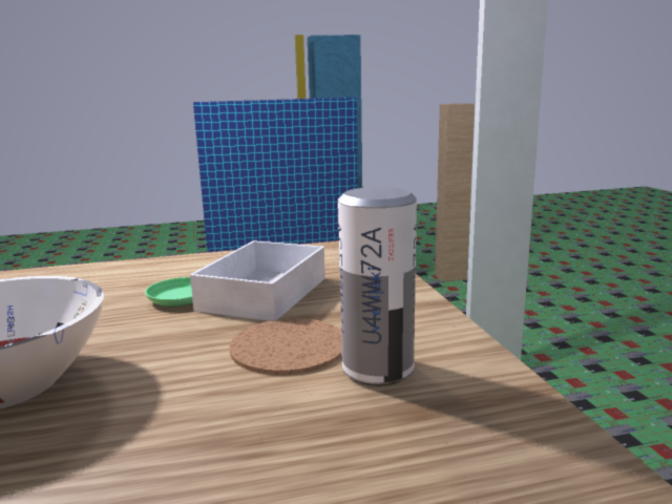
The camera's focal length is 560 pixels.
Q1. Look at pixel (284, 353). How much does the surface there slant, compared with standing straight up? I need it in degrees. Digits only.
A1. 90

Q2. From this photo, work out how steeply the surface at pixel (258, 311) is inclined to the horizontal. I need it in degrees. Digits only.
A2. 90

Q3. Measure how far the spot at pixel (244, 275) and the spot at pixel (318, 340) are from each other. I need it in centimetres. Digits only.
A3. 19.0

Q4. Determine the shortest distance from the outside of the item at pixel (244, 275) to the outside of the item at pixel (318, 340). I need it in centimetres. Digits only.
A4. 0.5

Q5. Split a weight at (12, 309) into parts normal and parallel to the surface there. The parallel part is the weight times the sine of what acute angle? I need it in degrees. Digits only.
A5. 59

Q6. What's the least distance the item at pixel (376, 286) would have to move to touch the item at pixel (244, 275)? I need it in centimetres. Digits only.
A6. 10.2

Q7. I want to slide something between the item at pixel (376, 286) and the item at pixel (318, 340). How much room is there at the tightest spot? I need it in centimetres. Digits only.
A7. 0.9

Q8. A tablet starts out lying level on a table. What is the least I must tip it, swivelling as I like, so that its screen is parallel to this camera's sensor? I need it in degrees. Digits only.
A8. 73

